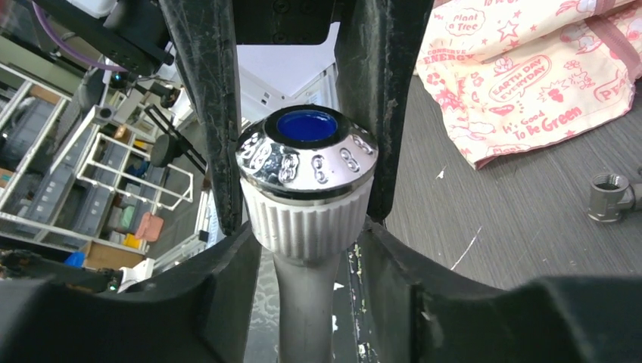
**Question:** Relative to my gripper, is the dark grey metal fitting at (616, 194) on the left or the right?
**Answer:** right

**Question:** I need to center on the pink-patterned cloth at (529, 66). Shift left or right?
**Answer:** right

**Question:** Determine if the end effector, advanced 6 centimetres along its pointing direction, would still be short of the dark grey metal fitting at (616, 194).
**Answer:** yes

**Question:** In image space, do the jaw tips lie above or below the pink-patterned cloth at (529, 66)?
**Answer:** below

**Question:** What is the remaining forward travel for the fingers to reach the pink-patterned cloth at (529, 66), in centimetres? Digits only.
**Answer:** 30.9

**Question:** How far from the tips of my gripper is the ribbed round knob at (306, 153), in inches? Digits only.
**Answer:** 2.3

